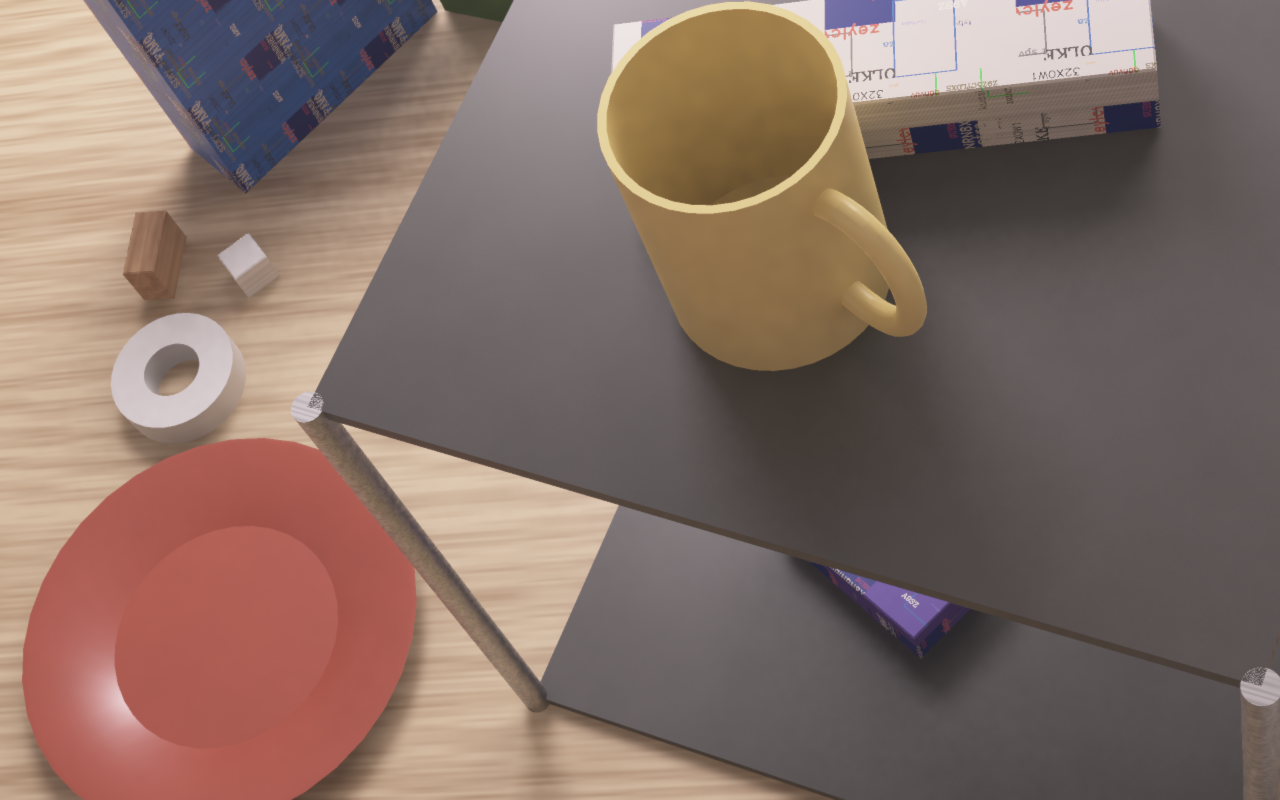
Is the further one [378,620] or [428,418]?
[378,620]

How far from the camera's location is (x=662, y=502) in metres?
0.787

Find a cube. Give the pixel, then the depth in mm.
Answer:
[248,265], 1245 mm

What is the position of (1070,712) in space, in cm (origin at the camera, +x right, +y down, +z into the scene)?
(19.5, 14.1, 103.4)

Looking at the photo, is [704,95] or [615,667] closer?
[704,95]

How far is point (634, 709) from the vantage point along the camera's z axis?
42.72 inches

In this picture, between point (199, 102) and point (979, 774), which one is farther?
point (199, 102)

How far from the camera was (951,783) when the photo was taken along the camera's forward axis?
1032 mm

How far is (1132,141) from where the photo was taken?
0.810 meters

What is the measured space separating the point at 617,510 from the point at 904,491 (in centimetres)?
38.4

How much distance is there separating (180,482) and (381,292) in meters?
0.381

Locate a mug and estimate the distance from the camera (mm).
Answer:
(739, 139), 812 mm

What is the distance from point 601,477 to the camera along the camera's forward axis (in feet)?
2.617

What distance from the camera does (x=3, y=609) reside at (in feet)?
3.952

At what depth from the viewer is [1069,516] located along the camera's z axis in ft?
2.458

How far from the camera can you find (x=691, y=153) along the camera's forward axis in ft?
2.644

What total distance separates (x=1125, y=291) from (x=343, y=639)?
1.647 ft

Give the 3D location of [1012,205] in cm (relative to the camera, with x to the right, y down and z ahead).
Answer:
(13.2, -6.9, 80.9)

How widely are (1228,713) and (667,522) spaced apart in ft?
0.929
